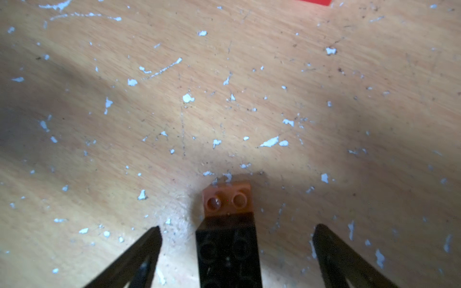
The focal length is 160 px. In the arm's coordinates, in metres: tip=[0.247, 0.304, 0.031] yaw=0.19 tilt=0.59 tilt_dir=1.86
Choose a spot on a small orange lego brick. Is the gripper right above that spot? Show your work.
Small orange lego brick: at (228, 199)
Spot straight below the gripper: (233, 234)
Gap right in the picture: about -0.004 m
Gap up in the picture: about 0.017 m
Picture right, in the arm's axes = (cos(yaw), sin(yaw)) = (cos(0.19), sin(0.19)) = (0.982, 0.189)
Picture up, in the arm's axes = (-sin(yaw), cos(yaw)) = (-0.189, 0.982)
Move = gap right * picture right + gap up * picture up = -0.004 * (0.982, 0.189) + 0.017 * (-0.189, 0.982) = (-0.007, 0.016) m
Goal = tip + move = (0.247, 0.304) + (-0.007, 0.016) = (0.240, 0.320) m
Distance to move = sqrt((-0.007)^2 + 0.016^2) = 0.017 m
Lined up (within 0.02 m)? 0.017 < 0.02, so yes
